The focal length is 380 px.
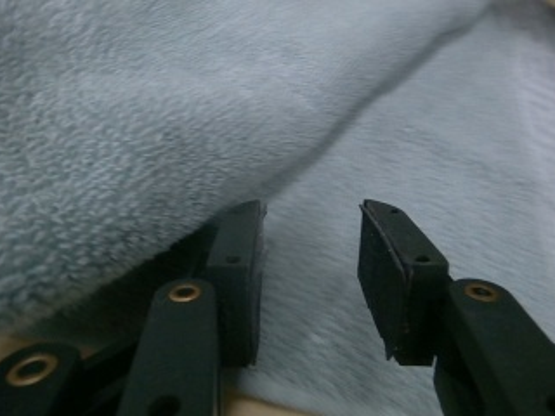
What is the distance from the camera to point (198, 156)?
0.104m

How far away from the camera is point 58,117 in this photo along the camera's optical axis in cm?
8.8

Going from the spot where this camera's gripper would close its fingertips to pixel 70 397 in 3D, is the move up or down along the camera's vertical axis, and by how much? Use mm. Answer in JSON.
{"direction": "down", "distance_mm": 21}

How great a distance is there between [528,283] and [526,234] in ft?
0.082

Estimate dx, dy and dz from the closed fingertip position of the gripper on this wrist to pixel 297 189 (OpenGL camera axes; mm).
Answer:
(-1, 15, -38)

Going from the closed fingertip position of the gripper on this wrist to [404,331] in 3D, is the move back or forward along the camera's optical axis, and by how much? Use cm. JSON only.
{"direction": "back", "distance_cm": 3.7}

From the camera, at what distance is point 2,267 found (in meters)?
0.068

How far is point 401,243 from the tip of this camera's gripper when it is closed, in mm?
37

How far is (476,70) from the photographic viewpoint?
0.763ft

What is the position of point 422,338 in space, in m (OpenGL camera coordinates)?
(0.030, -0.027, -0.077)

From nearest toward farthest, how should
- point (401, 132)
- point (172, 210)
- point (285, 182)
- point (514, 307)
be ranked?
1. point (514, 307)
2. point (172, 210)
3. point (285, 182)
4. point (401, 132)

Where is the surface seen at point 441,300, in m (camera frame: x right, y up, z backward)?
(0.033, -0.018, -0.075)

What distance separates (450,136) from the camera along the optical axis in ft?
0.635

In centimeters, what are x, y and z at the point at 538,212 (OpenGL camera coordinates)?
(12.4, -0.2, -17.8)

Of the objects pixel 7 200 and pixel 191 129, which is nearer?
pixel 7 200

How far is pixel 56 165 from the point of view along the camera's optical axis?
0.266ft

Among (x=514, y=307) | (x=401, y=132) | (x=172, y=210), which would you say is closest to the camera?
(x=514, y=307)

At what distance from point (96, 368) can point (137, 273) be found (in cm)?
3.1

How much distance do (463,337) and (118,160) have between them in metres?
0.080

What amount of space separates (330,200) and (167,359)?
0.345 ft

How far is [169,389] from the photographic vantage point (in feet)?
0.169

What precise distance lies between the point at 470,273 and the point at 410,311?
8.6cm

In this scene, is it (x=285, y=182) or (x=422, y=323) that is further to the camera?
(x=285, y=182)

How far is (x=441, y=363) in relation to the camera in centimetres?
7.4

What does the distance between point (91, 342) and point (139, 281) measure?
0.055 feet

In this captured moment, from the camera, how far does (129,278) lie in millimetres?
91
